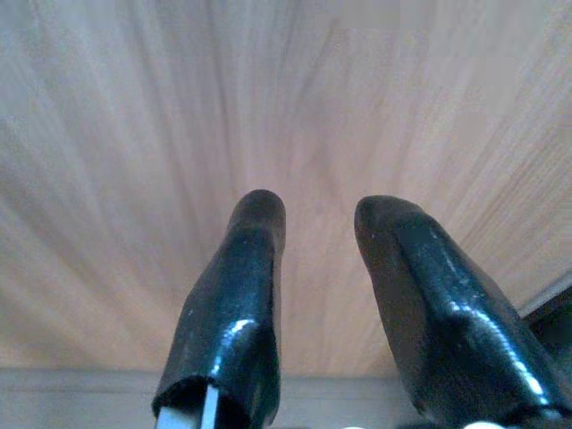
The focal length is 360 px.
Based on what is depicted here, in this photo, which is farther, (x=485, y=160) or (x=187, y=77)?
(x=485, y=160)

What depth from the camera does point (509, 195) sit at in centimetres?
25.1

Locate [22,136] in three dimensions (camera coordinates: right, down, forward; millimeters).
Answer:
(-173, -47, 236)

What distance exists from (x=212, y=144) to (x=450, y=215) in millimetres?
182

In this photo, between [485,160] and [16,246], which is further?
[16,246]

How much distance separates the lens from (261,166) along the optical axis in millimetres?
243

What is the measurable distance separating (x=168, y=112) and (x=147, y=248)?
0.518ft

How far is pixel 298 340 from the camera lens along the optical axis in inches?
19.13

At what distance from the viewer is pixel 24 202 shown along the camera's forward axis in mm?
290

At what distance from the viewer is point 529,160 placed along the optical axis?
0.23 metres

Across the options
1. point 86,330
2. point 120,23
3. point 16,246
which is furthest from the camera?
point 86,330

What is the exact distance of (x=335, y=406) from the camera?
0.66m

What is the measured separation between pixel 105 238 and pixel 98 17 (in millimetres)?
202

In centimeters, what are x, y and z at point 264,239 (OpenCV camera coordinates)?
(-0.4, 0.6, 6.9)

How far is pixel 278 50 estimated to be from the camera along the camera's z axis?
0.596ft

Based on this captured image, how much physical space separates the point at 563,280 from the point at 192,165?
13.43 inches

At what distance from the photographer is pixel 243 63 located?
188 millimetres

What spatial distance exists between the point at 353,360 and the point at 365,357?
23 mm

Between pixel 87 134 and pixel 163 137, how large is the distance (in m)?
0.05

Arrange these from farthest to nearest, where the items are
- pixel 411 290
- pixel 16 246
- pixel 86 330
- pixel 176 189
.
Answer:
pixel 86 330 > pixel 16 246 > pixel 176 189 > pixel 411 290

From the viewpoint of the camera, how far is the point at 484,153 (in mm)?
224

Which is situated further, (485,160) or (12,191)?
(12,191)

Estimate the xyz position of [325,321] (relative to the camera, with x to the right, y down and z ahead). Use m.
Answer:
(0.048, 0.135, 0.430)
